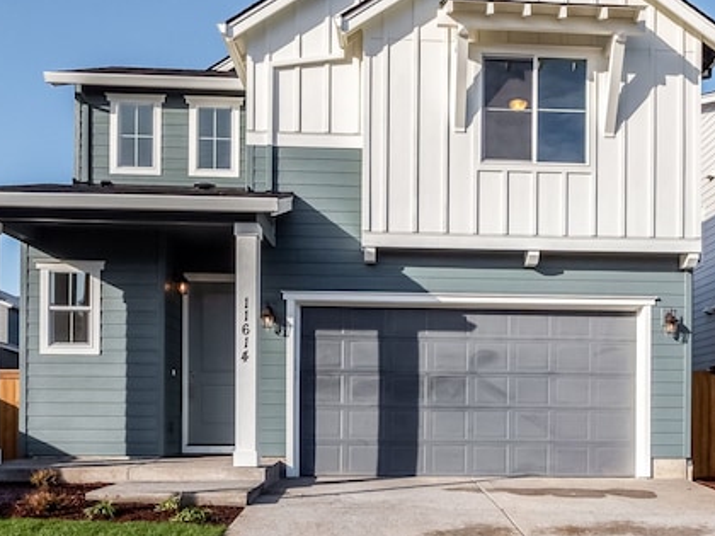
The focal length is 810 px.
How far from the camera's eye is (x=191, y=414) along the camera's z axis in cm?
1108

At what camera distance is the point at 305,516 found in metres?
7.67

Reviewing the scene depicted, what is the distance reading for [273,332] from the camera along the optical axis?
10.0m

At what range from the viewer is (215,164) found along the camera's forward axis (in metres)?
11.6

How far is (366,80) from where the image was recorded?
1000 centimetres

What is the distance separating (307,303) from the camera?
33.3 ft

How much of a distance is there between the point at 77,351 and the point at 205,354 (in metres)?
1.66

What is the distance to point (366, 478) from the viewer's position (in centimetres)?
999

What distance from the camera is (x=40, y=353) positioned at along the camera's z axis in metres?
10.5

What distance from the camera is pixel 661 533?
6.99 metres

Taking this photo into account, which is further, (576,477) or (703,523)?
(576,477)

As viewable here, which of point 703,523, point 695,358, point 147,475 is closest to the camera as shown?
point 703,523

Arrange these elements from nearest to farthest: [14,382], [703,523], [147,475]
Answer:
[703,523] < [147,475] < [14,382]

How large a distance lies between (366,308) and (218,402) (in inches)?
100

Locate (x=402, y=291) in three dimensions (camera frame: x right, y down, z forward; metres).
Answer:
(0.57, 0.30, 10.15)

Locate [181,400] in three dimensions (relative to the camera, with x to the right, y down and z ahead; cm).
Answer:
(-236, 178, 1102)

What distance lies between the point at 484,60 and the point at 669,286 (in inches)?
146

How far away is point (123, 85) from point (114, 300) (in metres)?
3.07

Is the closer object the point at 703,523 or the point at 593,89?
the point at 703,523

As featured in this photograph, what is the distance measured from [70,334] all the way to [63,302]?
431 mm

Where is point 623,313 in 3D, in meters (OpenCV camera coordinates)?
(3.44, 0.59, 10.35)

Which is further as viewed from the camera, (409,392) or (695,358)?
(695,358)

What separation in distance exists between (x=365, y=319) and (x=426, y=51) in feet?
11.3
